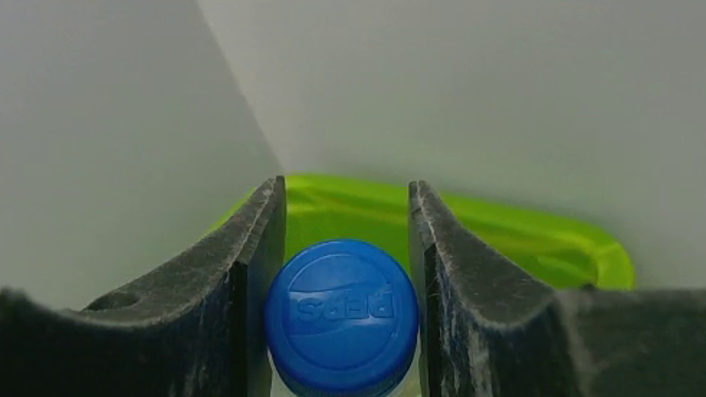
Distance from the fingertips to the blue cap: 4.5 cm.
